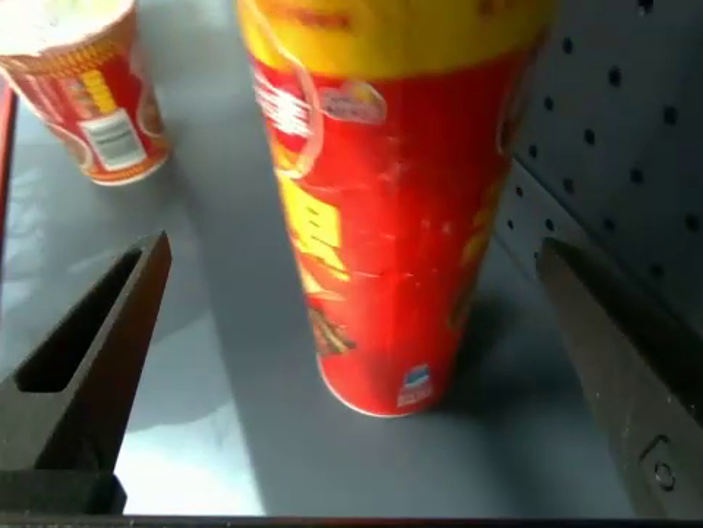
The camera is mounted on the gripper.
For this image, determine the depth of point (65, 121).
27.8 centimetres
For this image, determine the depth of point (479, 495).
21.2 centimetres
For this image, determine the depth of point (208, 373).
25.1 centimetres
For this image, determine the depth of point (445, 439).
22.6 centimetres
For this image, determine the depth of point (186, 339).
26.4 centimetres
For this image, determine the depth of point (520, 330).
25.6 centimetres
